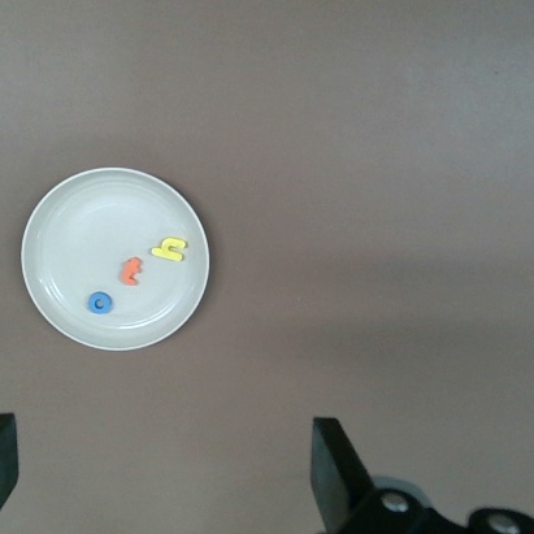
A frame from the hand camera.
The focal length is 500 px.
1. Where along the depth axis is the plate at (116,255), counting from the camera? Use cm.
55
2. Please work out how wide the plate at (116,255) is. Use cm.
20
